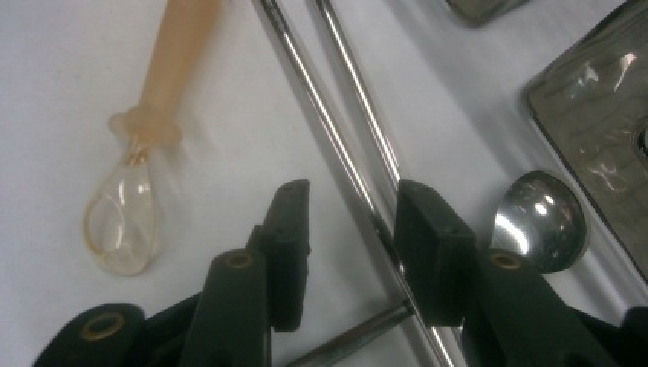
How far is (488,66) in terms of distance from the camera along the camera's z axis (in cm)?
14.6

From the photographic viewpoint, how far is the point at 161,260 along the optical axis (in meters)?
0.124

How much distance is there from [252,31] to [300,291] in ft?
0.387

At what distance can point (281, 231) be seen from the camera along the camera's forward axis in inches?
2.92

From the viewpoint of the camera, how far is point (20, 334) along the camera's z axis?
0.118 m

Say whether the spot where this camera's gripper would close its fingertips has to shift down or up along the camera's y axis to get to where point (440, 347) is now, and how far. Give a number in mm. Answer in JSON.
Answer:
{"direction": "down", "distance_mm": 54}

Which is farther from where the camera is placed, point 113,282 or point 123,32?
point 123,32

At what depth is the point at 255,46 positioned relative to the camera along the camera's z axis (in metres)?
0.144

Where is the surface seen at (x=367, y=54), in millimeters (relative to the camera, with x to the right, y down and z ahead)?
(19, -57, 145)

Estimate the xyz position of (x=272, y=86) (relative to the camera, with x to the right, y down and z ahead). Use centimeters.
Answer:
(-2.1, -4.1, 14.1)

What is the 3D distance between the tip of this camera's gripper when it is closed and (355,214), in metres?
0.020

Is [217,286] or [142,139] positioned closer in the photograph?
[217,286]

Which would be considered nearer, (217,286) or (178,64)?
(217,286)

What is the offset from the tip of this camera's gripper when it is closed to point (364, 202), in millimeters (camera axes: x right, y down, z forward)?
(7, 1, 20)

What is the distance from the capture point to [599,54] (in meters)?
0.106

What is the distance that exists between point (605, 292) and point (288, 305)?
0.130 meters

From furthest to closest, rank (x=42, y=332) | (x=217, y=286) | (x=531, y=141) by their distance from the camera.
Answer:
(x=531, y=141), (x=42, y=332), (x=217, y=286)

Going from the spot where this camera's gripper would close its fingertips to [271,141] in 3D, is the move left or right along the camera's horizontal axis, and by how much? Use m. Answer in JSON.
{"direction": "left", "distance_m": 0.030}

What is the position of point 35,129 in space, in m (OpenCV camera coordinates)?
(-0.116, -0.022, 0.132)

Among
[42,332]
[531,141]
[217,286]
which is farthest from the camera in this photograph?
[531,141]

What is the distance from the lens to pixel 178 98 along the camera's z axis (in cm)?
13.7

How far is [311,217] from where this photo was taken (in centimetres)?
13.0

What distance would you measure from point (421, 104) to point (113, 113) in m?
0.122

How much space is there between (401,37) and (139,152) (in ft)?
0.387

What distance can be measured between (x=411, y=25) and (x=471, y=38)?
0.028m

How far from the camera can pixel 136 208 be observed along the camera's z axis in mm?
127

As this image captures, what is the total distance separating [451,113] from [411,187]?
65 mm
